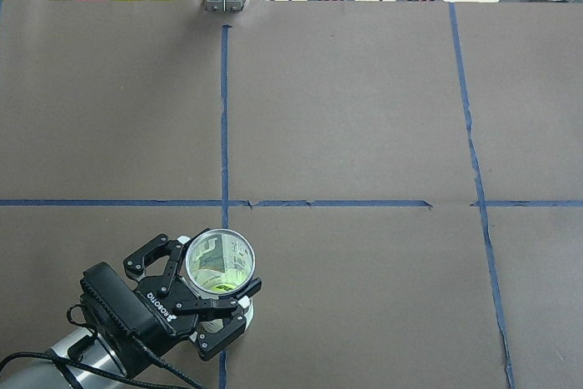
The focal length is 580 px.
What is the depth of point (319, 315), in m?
0.837
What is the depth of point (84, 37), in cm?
101.8
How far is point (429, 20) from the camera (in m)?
1.028
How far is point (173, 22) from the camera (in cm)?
102.4
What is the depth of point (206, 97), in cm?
97.1
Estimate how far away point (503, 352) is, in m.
0.822
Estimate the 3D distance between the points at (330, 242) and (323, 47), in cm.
37.0
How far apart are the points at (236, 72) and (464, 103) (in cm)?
38.5
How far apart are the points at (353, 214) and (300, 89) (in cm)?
24.5
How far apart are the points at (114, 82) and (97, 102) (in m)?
0.047
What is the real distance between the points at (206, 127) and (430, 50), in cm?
41.6
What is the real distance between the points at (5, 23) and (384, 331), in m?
0.824
